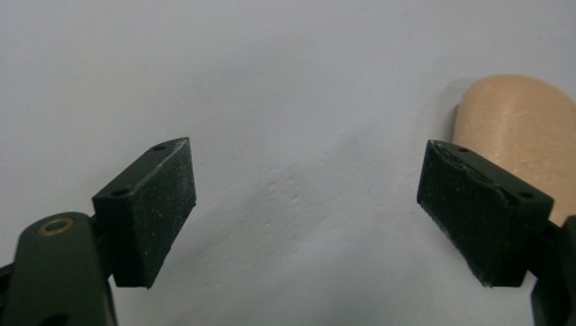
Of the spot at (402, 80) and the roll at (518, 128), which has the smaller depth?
roll at (518, 128)
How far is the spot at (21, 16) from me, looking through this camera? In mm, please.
162
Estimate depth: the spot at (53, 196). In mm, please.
129
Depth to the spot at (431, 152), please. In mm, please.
93
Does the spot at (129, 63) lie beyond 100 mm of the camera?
Yep
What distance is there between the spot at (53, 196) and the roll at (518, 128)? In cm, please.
20.8
